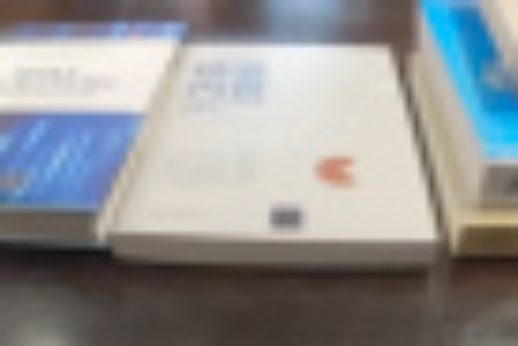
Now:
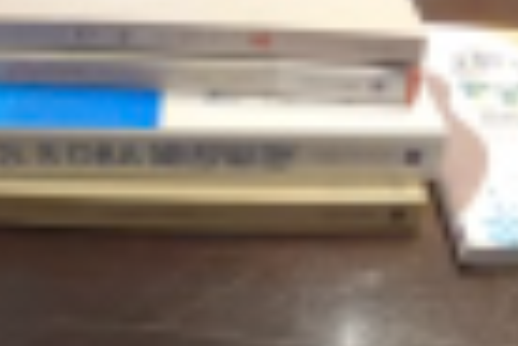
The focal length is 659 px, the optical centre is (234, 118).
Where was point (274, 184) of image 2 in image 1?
out of view
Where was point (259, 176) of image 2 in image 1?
out of view
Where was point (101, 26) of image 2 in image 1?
out of view
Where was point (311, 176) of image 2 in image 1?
out of view
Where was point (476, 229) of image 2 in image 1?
out of view
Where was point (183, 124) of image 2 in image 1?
out of view
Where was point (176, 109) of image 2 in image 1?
out of view
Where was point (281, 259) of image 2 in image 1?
out of view
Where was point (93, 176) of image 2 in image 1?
out of view
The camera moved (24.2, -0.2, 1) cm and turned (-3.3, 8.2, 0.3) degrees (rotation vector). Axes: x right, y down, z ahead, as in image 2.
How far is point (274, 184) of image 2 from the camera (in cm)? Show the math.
In image 1: out of view, so can't triangulate
Depth by eye ≈ 31.8 cm
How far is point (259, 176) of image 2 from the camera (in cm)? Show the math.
In image 1: out of view, so can't triangulate
Depth by eye ≈ 31.6 cm
